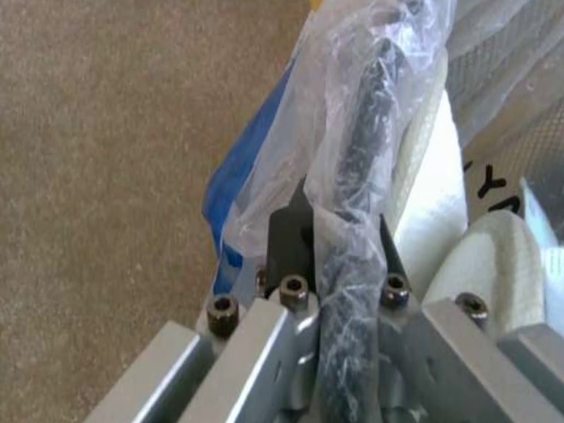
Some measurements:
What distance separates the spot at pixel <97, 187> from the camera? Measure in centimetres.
42.4 centimetres, roughly.
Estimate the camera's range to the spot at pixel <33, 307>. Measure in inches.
It's about 14.4 inches away.
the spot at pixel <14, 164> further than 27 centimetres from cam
Yes
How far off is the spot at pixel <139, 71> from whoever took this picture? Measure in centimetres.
Around 49.6 centimetres.
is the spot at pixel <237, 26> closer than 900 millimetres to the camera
Yes
